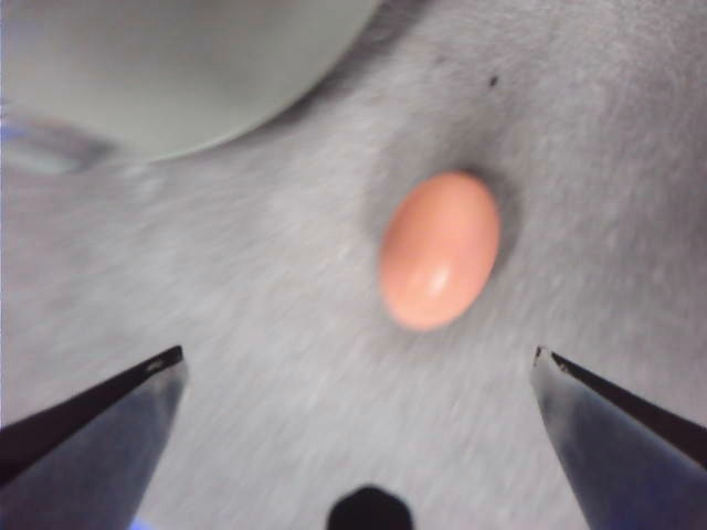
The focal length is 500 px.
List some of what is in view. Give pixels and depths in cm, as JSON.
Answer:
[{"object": "curved pot wall", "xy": [167, 66], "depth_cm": 13.8}, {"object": "egg", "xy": [441, 250], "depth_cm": 17.7}]

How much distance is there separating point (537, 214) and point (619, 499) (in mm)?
126

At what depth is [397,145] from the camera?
0.21m

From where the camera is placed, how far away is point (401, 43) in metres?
0.21

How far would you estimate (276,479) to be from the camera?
0.23 meters

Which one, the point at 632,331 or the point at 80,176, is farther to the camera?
the point at 80,176

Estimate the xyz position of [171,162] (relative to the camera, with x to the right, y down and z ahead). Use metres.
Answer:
(-0.090, -0.048, 0.237)

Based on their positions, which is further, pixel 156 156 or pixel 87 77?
pixel 156 156

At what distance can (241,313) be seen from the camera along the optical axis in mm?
230

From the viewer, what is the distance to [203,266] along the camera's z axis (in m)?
0.23

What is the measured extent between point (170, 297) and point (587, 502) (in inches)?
7.62

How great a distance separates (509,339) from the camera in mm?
206

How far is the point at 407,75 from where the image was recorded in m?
0.21

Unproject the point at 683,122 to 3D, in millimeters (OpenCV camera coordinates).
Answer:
(123, -55, 192)

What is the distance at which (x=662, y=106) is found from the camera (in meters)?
0.19

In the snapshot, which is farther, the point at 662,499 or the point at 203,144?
the point at 203,144

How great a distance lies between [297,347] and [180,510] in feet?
0.33

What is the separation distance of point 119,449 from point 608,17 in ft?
0.73
